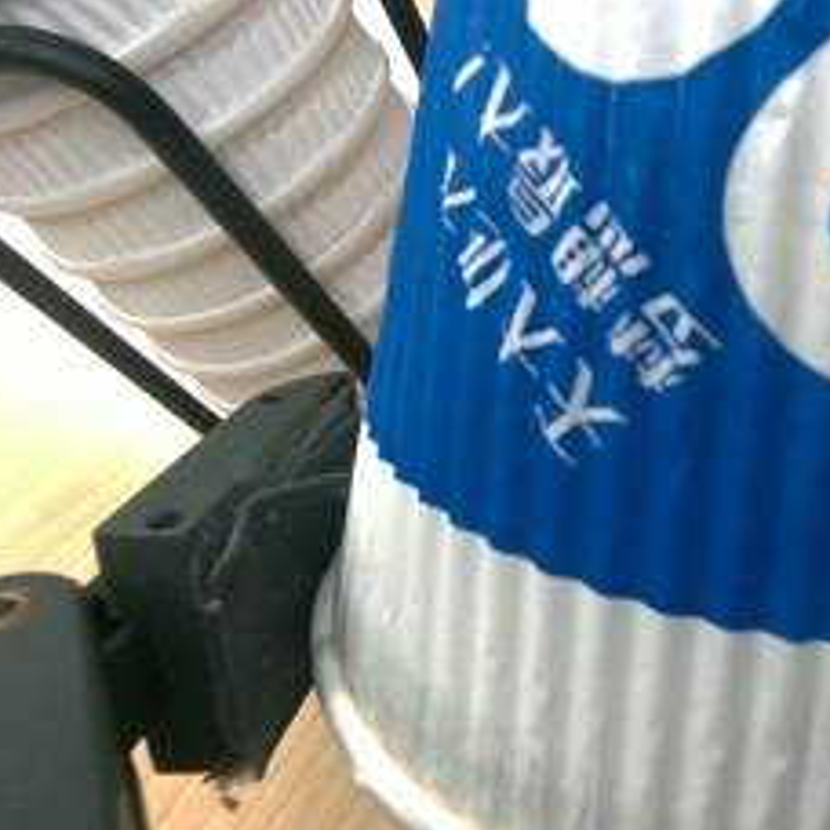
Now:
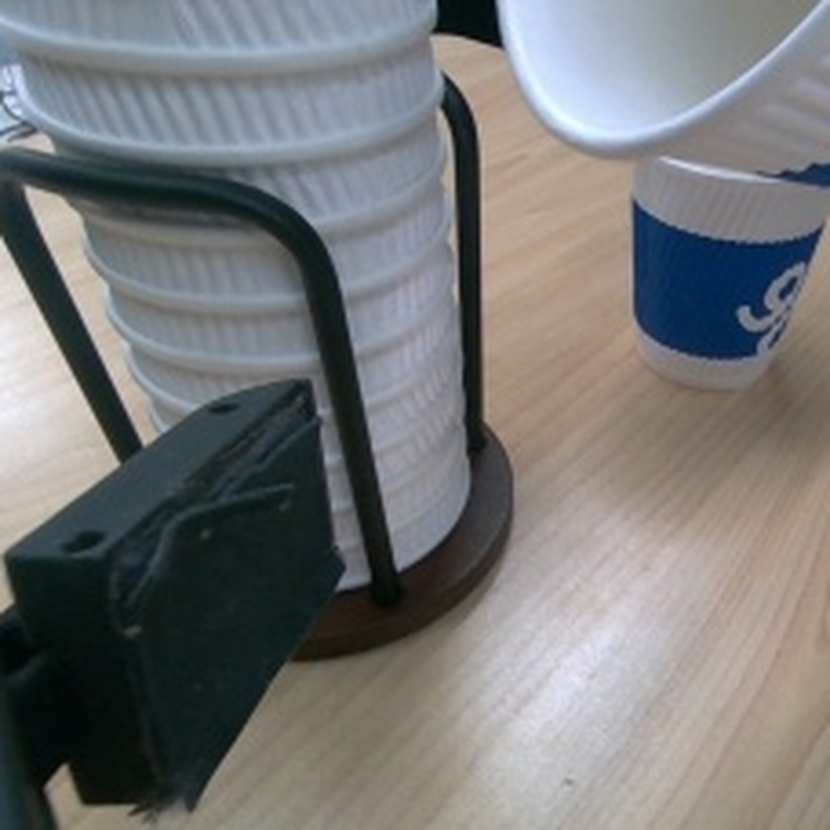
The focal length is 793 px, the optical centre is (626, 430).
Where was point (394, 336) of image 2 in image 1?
[320, 173]
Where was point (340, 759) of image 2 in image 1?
hidden
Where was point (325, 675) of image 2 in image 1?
hidden
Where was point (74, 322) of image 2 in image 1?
[17, 264]
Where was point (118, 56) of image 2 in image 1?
out of view
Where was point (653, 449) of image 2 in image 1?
hidden
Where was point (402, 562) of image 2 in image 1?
hidden
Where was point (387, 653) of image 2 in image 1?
hidden
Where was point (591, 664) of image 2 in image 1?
hidden
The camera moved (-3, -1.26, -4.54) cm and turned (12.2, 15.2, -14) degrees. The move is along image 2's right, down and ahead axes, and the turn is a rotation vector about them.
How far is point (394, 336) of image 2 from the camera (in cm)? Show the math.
In image 1: (320, 173)
Lens distortion: small
Corrected for the turn = (320, 173) rotated by (-12.2, -15.2, 14) degrees = (135, 230)
Disparity in x = 135 - 394 = -259 px
Pixels from centre = 135 - 626 = -491 px
Depth = (focal length · move right - pixels from centre · move ahead) / disparity = (793 · (-3) - (-491) · (-4.54)) / (-259) = (-2379 - 2229.14) / (-259) = -4608.14 / (-259) = 17.8 cm
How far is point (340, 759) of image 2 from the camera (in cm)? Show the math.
In image 1: hidden, so can't triangulate
Depth ≈ 19.1 cm
